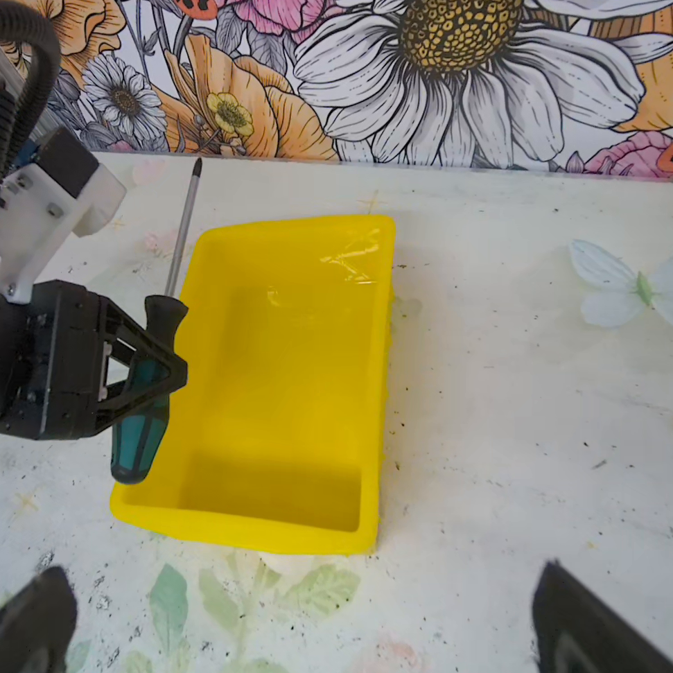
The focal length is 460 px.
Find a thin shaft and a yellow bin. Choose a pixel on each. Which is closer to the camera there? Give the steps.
Thin shaft: pixel (196, 175), depth ≈ 57.4 cm
Yellow bin: pixel (265, 467), depth ≈ 36.6 cm
Compare the depths: 36.6 < 57.4
Closer: yellow bin
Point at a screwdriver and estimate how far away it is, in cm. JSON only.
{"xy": [136, 435], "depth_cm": 26.9}
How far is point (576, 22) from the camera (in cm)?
36.1
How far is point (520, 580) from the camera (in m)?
0.29
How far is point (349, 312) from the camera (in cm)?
41.2
